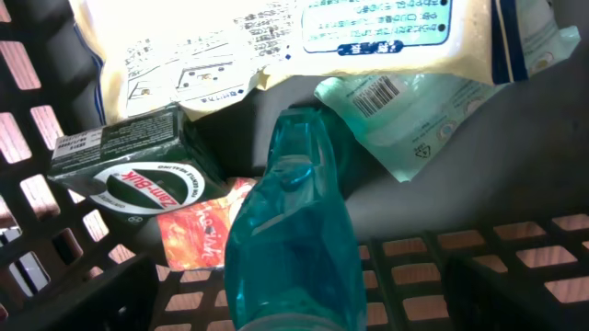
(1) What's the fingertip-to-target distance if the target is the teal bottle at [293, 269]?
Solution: 25mm
